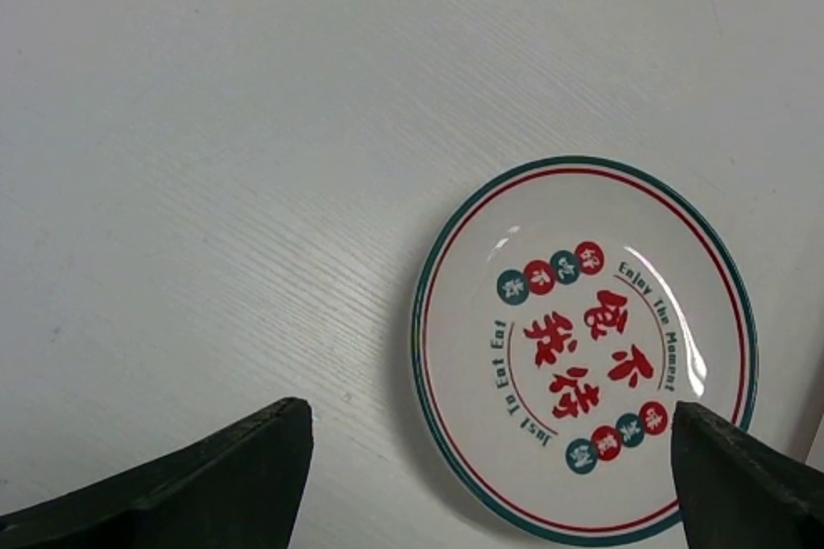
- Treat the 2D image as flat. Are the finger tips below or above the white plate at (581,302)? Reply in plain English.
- In the 2D image, the finger tips are below the white plate at (581,302).
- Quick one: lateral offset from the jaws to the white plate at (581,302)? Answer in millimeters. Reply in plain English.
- Measured left/right from the fingertips, the white plate at (581,302) sits 42 mm right.
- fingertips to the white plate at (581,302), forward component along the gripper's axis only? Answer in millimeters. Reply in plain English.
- The remaining forward travel before the fingers are even with the white plate at (581,302) is 158 mm.
